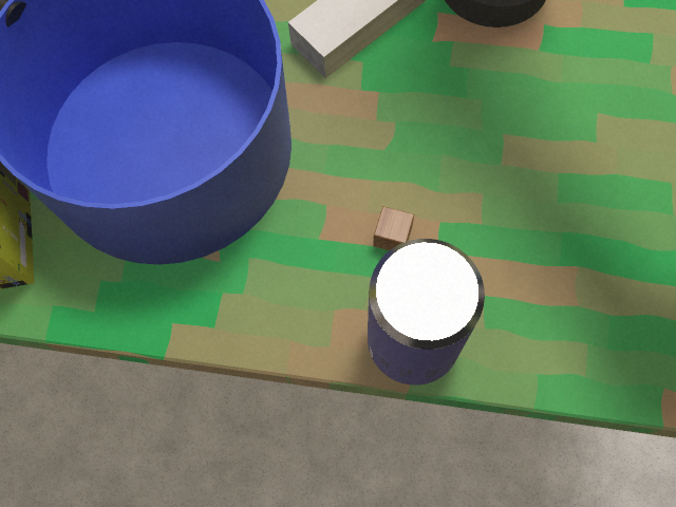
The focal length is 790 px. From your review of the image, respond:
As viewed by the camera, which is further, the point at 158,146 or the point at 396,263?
the point at 158,146

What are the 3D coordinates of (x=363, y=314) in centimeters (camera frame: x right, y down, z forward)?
(1.9, 4.4, 57.0)

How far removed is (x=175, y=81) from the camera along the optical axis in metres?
0.63

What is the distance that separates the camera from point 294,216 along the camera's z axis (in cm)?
59.7

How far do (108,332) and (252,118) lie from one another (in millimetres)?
197

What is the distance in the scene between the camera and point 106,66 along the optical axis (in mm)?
641

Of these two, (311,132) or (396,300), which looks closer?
(396,300)

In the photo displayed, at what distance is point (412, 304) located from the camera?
1.460 ft

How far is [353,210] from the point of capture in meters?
0.60

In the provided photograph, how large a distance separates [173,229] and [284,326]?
0.354 feet

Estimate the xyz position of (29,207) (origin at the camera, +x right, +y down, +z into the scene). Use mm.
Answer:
(-235, -35, 601)

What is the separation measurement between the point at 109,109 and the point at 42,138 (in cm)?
5.6

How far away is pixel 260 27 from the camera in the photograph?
0.56 m

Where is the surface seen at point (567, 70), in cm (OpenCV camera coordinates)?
(18.4, -14.7, 63.3)

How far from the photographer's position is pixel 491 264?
0.58m

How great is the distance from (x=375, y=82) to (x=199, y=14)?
14.7cm

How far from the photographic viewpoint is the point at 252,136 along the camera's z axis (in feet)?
1.61

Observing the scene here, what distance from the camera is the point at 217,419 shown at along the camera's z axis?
1.32m

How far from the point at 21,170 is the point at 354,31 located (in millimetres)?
267
